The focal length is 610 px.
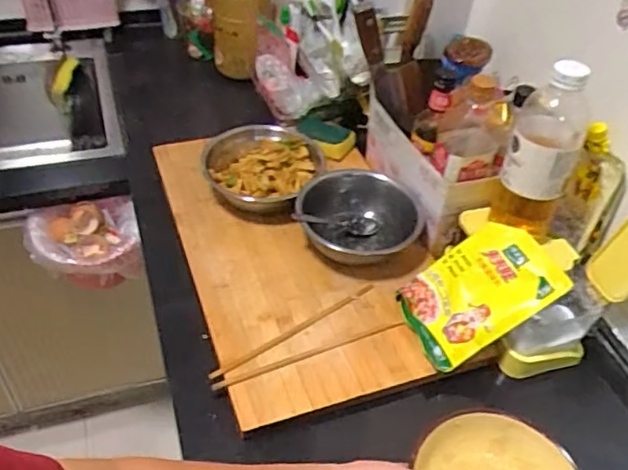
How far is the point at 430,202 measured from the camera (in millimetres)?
855

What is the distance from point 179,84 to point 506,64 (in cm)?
70.8

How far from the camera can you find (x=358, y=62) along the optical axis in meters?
1.017

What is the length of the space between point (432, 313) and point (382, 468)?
268 millimetres

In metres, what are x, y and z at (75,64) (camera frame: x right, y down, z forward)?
(-0.479, -0.343, 1.231)

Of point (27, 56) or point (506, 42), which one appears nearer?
point (506, 42)

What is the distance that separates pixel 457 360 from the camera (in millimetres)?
738

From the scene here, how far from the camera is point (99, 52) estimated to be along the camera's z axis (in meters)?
1.251

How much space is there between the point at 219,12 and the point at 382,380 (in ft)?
2.601

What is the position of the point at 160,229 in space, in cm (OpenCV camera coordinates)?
(-24.6, -0.9, 97.7)

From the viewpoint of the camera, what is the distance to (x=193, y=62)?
52.10 inches

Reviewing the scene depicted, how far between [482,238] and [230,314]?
339 millimetres

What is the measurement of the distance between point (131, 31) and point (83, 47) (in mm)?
191

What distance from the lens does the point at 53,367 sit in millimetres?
1236

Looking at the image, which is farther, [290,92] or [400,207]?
[290,92]

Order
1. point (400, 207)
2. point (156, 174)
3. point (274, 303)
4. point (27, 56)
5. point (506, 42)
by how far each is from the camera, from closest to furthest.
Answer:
point (274, 303) < point (400, 207) < point (156, 174) < point (506, 42) < point (27, 56)

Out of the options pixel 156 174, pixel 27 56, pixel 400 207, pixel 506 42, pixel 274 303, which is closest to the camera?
pixel 274 303

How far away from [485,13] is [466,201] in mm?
447

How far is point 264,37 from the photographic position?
1.133 m

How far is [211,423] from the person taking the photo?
2.300ft

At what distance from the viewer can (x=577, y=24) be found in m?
1.071

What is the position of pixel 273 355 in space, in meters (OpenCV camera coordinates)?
(-0.049, 0.146, 0.741)

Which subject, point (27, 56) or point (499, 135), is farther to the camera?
point (27, 56)
